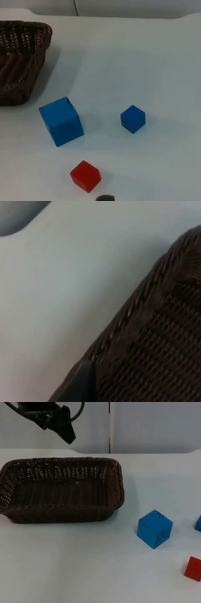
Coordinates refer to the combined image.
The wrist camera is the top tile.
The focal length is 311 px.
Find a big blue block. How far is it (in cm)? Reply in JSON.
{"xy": [61, 121], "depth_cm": 47.0}
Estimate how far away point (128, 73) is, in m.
0.608
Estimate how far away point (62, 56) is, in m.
0.663
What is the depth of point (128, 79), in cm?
59.7
